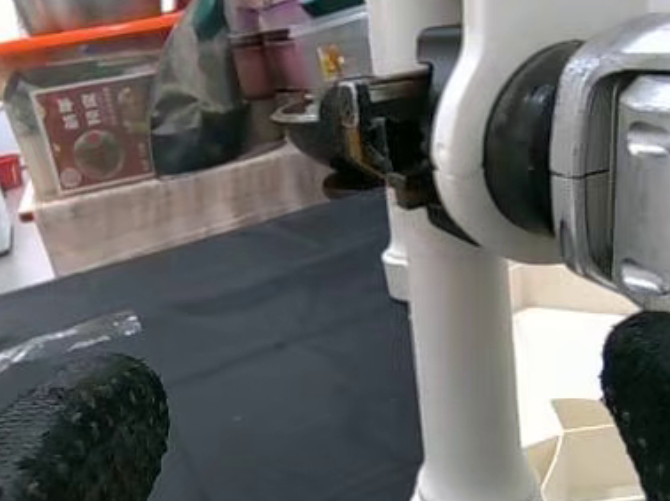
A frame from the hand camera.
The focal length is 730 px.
In this image, the depth of the surface at (x=231, y=200) is roughly 1.33 metres.
From the viewpoint of this photo, the surface at (x=61, y=271) is 1.25 metres away.
Comparing the surface at (x=126, y=133) and the surface at (x=36, y=416), the more distant object is the surface at (x=126, y=133).
The distance from the camera to the surface at (x=171, y=200) is 1.29 metres.
The actual distance between the surface at (x=61, y=271) and the surface at (x=481, y=400) is close to 1.13 metres.
Relative to the camera, the surface at (x=481, y=400) sits at a depth of 0.25 metres.
In this image, the depth of the surface at (x=362, y=339) is roughly 0.53 metres.
